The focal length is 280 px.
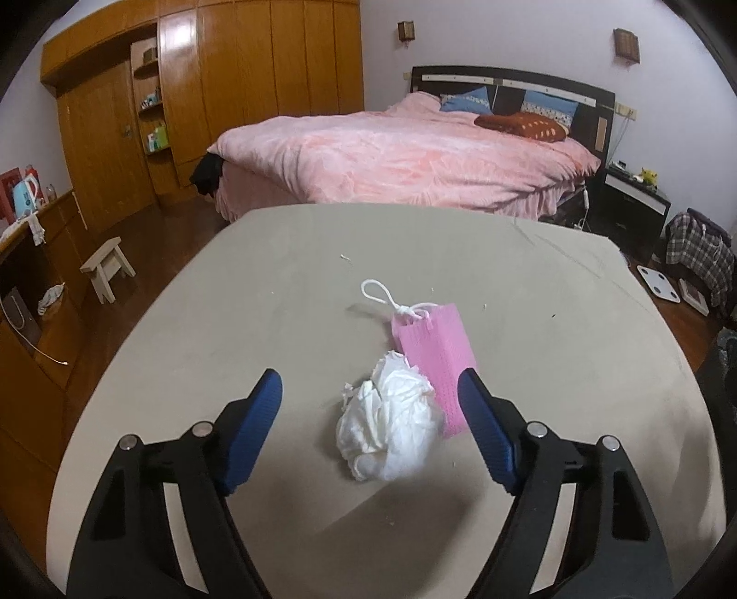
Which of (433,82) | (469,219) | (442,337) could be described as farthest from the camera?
(433,82)

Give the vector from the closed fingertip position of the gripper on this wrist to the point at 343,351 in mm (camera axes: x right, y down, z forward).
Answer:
(-18, -1, 61)

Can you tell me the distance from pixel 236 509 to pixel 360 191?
0.466 meters

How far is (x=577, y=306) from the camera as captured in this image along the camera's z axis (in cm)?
21.2

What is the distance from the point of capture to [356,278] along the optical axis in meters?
0.253

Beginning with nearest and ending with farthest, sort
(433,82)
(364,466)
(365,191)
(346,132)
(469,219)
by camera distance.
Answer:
(364,466), (469,219), (365,191), (346,132), (433,82)

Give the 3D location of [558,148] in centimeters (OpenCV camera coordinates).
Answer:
(97.9, -80.3, 107.4)

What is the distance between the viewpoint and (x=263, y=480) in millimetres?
124

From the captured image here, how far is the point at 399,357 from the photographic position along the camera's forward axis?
0.130 metres

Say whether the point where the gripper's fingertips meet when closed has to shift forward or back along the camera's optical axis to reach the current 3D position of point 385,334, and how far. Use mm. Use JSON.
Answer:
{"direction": "forward", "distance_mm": 71}

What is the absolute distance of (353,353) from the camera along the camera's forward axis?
0.190m

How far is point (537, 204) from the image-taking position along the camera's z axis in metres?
0.872

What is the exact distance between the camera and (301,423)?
0.499ft

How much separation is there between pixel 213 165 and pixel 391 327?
5.089 feet

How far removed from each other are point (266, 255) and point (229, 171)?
1126mm

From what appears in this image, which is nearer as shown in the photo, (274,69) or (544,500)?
(544,500)

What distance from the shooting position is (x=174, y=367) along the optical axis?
18.0cm

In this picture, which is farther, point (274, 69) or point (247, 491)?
point (274, 69)

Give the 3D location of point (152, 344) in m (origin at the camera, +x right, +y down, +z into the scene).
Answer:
(-0.197, 0.038, 0.198)

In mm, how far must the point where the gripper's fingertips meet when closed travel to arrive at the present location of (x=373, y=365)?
52

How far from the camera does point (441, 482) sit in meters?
0.121

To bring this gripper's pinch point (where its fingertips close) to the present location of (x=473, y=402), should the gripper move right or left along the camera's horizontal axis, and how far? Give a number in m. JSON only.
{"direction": "right", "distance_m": 0.038}

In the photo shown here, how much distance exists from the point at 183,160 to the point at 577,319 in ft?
10.104

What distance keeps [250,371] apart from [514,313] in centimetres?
20.7

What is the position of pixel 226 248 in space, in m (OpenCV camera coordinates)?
(-0.180, -0.068, 0.318)

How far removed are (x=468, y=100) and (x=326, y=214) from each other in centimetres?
217.9

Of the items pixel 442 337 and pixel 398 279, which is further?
pixel 398 279
